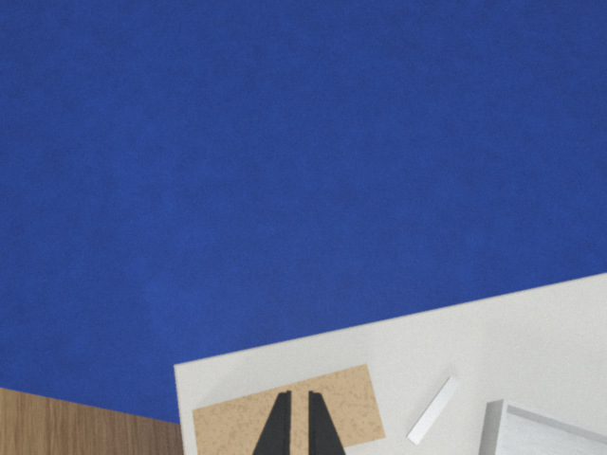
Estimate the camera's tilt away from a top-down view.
Approx. 23 deg
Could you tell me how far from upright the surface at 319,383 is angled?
Approx. 70 deg
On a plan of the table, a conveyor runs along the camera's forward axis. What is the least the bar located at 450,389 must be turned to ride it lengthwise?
Approx. 38 deg
